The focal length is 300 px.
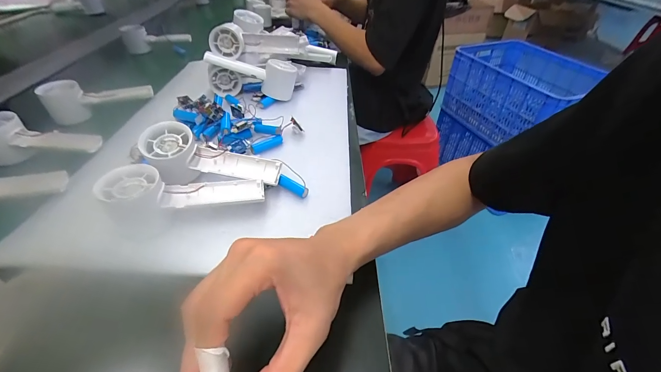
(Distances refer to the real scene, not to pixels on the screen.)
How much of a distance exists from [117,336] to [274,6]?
1020 millimetres

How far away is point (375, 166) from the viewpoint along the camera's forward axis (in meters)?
1.11

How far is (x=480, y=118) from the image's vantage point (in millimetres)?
1480

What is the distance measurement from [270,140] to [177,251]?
199 millimetres

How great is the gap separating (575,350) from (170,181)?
424 mm

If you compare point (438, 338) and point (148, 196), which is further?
point (438, 338)

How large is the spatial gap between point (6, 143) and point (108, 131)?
0.472ft

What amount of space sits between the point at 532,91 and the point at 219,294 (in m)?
1.43

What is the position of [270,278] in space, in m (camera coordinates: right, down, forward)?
(-0.035, 0.054, 0.177)

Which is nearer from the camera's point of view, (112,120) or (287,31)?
(112,120)

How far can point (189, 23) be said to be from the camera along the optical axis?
1.15m

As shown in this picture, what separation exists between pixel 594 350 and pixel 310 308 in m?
0.21

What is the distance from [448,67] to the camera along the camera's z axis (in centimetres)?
256.2

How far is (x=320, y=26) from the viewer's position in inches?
33.36

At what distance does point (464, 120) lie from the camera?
1548 mm

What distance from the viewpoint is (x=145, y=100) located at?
54.8cm

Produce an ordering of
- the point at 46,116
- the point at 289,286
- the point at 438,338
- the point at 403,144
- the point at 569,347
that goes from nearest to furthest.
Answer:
1. the point at 289,286
2. the point at 569,347
3. the point at 438,338
4. the point at 46,116
5. the point at 403,144

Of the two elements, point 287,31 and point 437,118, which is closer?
point 287,31

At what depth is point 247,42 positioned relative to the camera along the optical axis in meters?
0.56

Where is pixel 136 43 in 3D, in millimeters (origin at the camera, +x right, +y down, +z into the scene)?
(-479, -352, 749)

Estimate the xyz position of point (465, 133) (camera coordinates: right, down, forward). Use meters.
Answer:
(0.743, -0.290, 1.672)

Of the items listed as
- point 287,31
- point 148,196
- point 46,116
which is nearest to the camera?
point 148,196

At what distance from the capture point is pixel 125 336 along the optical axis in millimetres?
350
